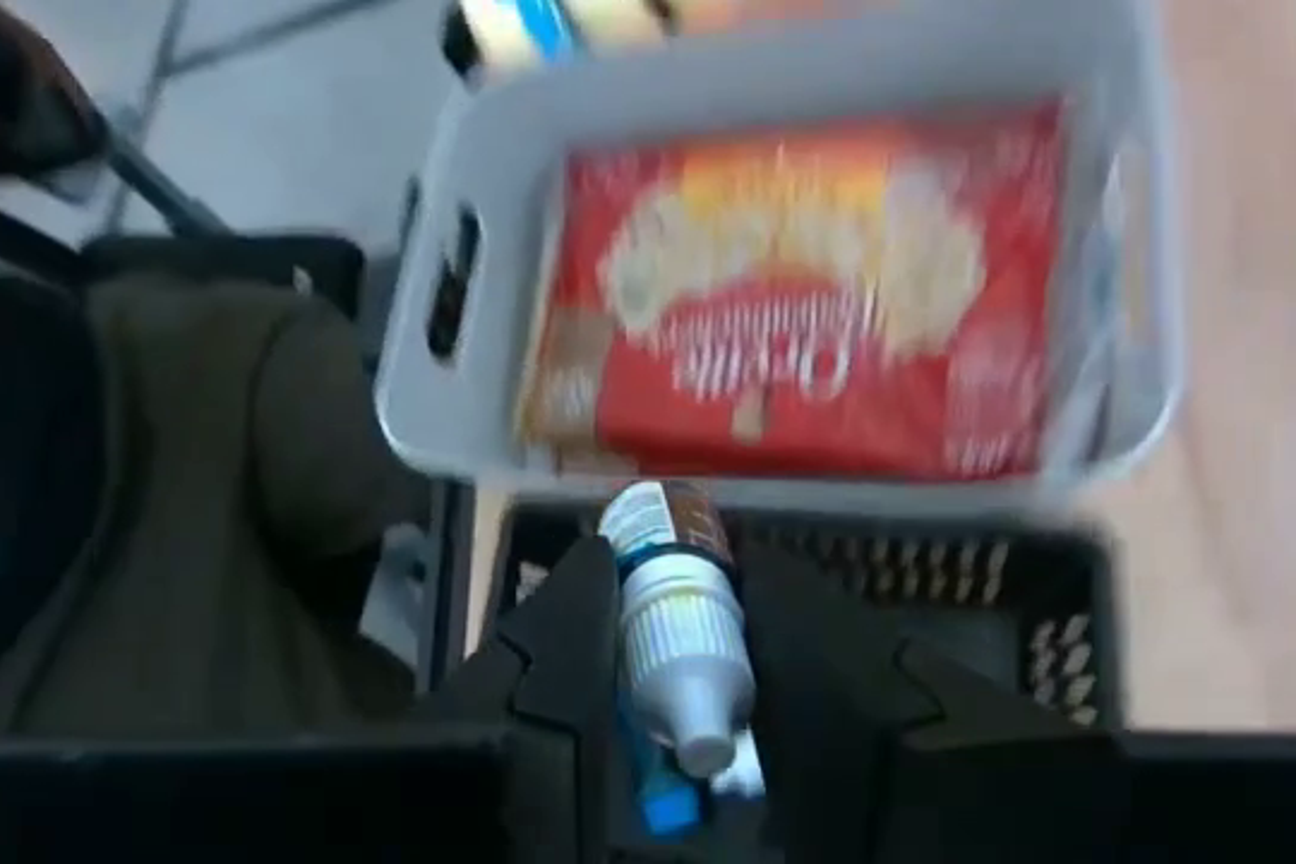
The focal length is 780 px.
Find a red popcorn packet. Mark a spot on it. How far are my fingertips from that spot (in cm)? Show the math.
Where the fingertips would meet: at (671, 566), depth ≈ 10.9 cm
Red popcorn packet: at (793, 332), depth ≈ 22.5 cm
Ahead = object depth - fingertip depth = 22.5 - 10.9 = 11.6 cm
Right of the fingertips ≈ 4.7 cm
Down from the fingertips ≈ -4.8 cm
Distance = √(ahead² + right² + down²) = √(11.6² + 4.7² + (-4.8)²) = 13.4 cm
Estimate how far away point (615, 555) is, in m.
0.100
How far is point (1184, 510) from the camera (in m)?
0.209
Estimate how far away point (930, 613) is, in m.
0.224
